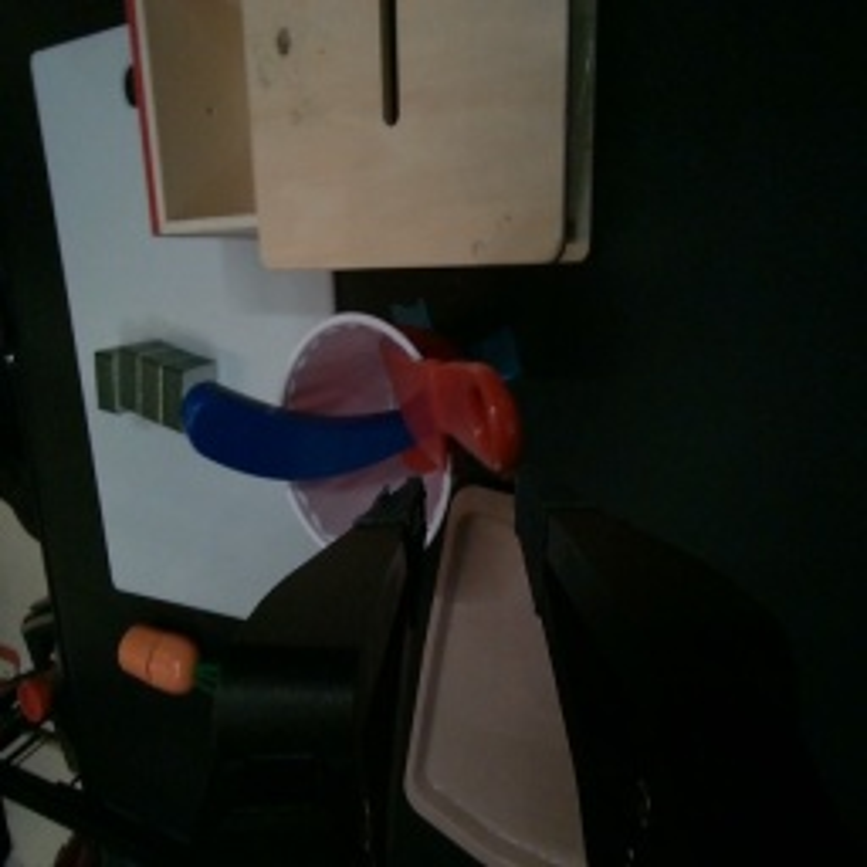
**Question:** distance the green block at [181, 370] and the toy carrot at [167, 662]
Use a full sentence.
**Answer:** The distance from the green block at [181, 370] to the toy carrot at [167, 662] is 21.7 cm.

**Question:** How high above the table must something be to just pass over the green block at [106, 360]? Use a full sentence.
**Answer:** Measured up from the table, the highest point of the green block at [106, 360] is at 4.2 cm.

